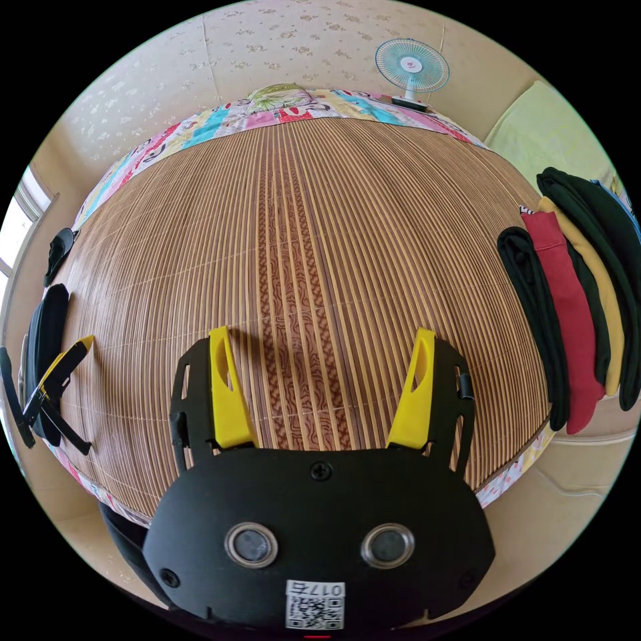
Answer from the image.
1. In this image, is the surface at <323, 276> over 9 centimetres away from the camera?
Yes.
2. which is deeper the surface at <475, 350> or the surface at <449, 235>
The surface at <449, 235>.
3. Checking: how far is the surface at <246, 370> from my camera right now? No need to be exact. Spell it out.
Seventeen centimetres.
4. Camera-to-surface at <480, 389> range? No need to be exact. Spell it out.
Sixteen centimetres.
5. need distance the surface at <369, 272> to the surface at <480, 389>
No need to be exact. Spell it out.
Eighteen centimetres.
